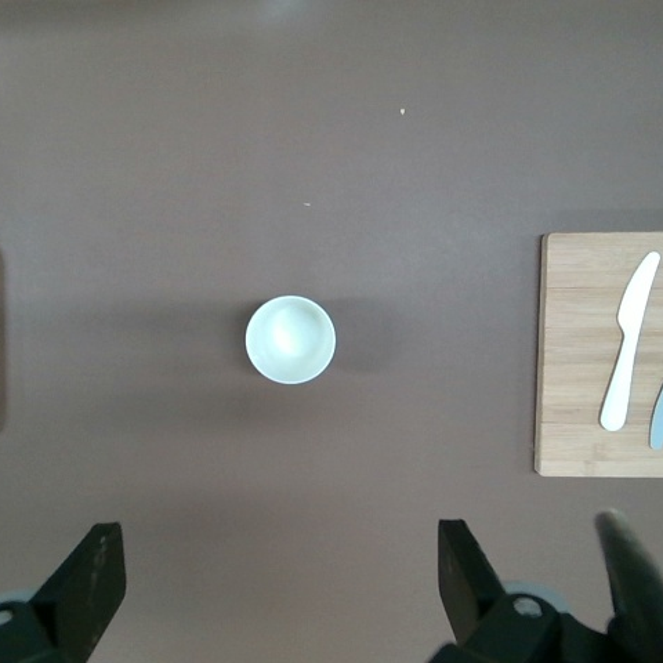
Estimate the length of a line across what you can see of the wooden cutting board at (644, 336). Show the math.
True size ≈ 23.6 cm
Edges: (644, 232), (644, 475)
Size in the image = 475 − 232 = 243 px
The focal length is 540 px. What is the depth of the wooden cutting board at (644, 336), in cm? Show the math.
Depth = focal length × true size / size in the image = 540 × 23.6 / 243 = 52.4 cm
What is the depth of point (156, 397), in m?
0.55
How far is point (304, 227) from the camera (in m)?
0.53
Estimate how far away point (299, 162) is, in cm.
52.0
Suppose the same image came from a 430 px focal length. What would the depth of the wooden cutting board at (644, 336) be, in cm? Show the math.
Depth = focal length × true size / size in the image = 430 × 23.6 / 243 = 41.8 cm
